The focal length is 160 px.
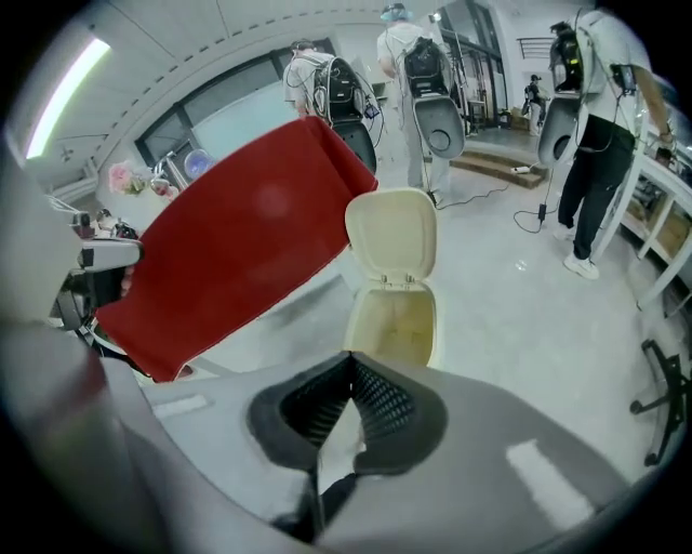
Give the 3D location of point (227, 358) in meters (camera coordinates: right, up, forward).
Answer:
(-0.816, -0.560, 0.858)

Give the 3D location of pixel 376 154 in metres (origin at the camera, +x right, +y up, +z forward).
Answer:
(0.407, 1.949, 2.326)

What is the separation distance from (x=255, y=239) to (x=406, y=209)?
0.273m

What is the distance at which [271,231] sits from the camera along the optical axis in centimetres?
26.6

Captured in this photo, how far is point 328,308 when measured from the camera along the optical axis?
0.928 metres

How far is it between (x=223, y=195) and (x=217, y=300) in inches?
8.16

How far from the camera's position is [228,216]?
0.221 m

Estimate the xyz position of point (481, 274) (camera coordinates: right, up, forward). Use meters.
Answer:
(0.718, -0.004, 0.773)

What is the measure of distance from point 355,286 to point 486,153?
8.957 ft

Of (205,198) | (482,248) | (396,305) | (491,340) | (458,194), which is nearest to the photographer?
(205,198)

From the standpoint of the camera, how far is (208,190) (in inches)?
7.45

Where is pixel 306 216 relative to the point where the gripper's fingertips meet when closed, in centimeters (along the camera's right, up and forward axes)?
(-7.4, 15.4, 17.3)

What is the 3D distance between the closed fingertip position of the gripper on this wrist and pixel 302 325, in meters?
0.871

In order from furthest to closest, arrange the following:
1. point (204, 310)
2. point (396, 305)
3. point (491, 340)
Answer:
point (491, 340) > point (396, 305) > point (204, 310)

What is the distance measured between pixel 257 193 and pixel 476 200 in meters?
1.710

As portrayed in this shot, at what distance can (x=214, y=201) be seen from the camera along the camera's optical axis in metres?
0.200

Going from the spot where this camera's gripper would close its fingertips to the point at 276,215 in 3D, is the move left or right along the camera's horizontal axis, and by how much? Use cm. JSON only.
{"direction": "left", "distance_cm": 12.0}

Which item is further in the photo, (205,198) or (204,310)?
(204,310)

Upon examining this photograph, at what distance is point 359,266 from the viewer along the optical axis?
0.427 metres

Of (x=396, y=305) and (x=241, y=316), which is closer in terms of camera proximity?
(x=241, y=316)

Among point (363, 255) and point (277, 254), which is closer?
point (277, 254)

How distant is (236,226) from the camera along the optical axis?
235 millimetres

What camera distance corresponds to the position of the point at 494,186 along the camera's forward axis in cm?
128.3

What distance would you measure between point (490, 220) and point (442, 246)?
0.514 metres

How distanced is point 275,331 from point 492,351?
1121mm

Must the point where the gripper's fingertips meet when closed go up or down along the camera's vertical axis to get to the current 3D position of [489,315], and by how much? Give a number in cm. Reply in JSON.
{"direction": "down", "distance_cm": 14.3}

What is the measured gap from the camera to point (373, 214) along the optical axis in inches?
12.16
